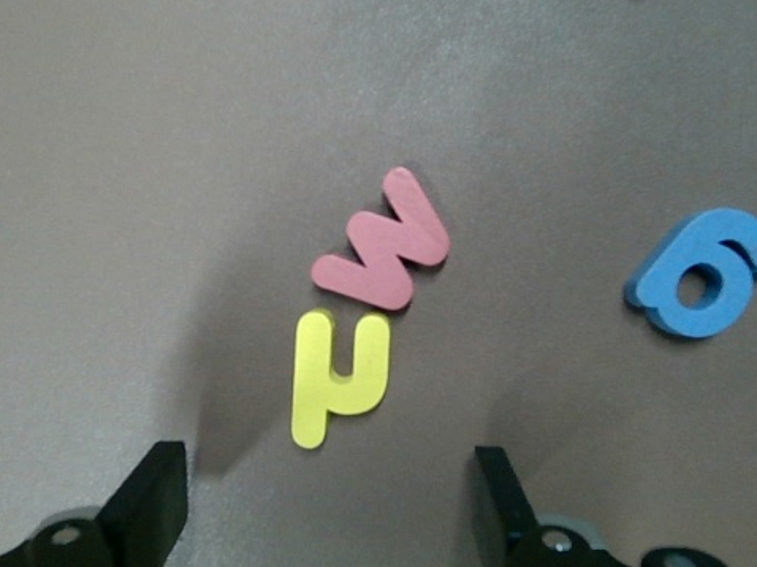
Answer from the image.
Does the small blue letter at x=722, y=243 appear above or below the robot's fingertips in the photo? Above
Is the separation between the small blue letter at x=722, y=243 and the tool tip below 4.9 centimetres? No
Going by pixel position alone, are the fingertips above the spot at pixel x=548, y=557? Yes
